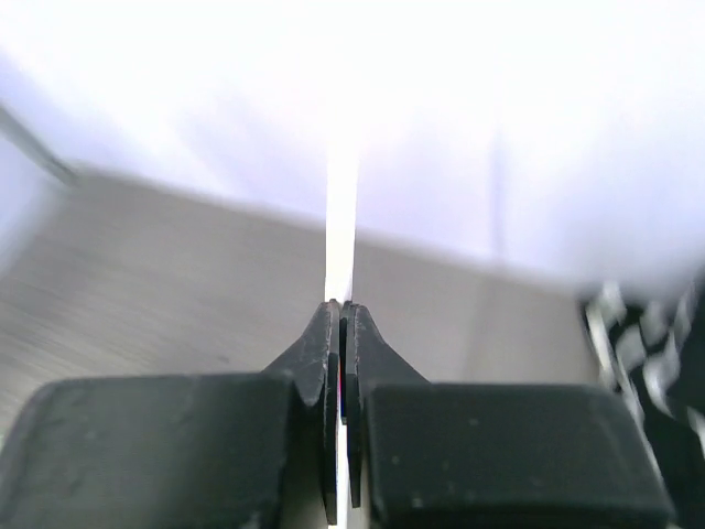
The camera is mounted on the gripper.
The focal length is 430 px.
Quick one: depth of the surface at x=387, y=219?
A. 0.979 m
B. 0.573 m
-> B
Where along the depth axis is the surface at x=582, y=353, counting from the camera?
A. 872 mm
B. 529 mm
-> B
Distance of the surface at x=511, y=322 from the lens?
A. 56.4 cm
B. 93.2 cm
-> A
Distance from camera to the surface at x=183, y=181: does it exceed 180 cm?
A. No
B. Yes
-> A
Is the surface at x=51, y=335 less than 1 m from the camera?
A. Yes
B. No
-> A
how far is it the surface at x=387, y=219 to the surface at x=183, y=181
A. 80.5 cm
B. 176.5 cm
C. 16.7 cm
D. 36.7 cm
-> D
